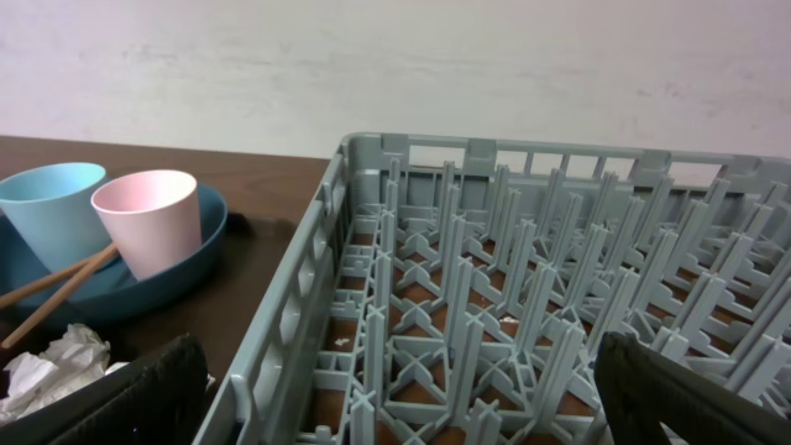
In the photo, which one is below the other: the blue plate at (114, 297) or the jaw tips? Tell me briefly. The jaw tips appear below the blue plate at (114, 297) in the photo.
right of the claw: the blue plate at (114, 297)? nope
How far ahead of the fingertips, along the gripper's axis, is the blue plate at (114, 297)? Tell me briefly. Roughly 16.1 centimetres.
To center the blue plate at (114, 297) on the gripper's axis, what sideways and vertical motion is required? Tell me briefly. The gripper should go 19.8 centimetres left and 9.6 centimetres down.
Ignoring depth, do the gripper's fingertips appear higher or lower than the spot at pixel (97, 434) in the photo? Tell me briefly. The gripper's fingertips are higher in the photo.
